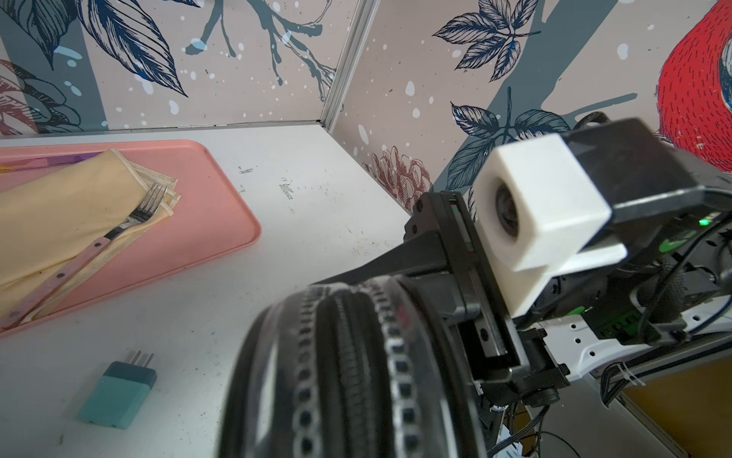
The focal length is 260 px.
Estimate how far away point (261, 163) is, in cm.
59.1
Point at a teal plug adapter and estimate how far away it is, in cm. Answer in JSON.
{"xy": [126, 384], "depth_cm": 25.0}
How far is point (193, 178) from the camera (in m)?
0.474
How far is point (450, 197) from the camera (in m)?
0.159
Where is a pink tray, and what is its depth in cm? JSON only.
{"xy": [212, 226], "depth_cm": 42.8}
